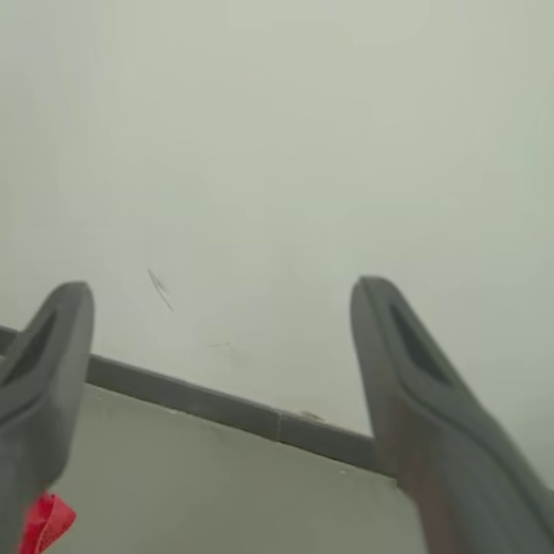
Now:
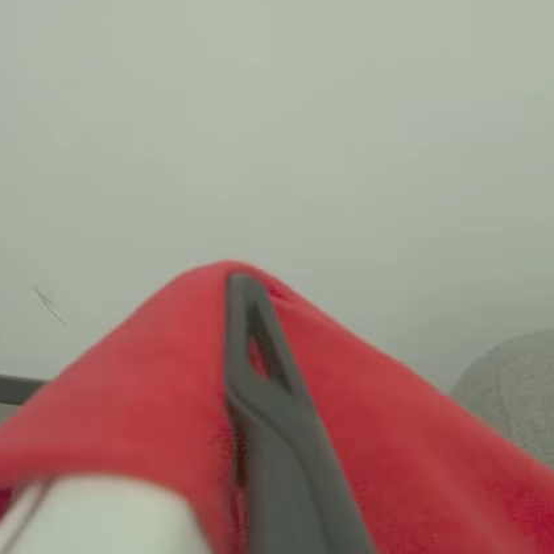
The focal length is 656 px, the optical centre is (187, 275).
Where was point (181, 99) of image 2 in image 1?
[360, 77]
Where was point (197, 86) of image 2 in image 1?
[383, 63]
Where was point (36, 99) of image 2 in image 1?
[186, 59]
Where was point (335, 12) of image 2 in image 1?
out of view
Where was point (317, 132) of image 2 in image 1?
[524, 136]
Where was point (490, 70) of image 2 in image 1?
out of view
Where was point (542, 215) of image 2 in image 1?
out of view
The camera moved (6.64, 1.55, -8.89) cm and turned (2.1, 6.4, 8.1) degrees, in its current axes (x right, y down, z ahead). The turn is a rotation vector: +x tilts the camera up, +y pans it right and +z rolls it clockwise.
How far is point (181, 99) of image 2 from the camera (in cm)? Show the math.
Match in image 1: (360, 77)
Lens distortion: small
Corrected for the turn = (360, 77) rotated by (-2.1, -6.4, -8.1) degrees = (256, 90)
Shift in x = 256 - 181 = 75 px
Pixels from centre = 256 - 187 = 69 px
Depth = (focal length · move right - pixels from centre · move ahead) / shift = (656 · 6.64 - 69 · (-8.89)) / 75 = (4355.84 - (-613.41)) / 75 = 4969.25 / 75 = 66.3 cm
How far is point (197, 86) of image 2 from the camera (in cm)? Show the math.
Match in image 1: (383, 63)
Lens distortion: small
Corrected for the turn = (383, 63) rotated by (-2.1, -6.4, -8.1) degrees = (275, 74)
Shift in x = 275 - 197 = 78 px
Pixels from centre = 275 - 187 = 88 px
Depth = (focal length · move right - pixels from centre · move ahead) / shift = (656 · 6.64 - 88 · (-8.89)) / 78 = (4355.84 - (-782.32)) / 78 = 5138.16 / 78 = 65.9 cm
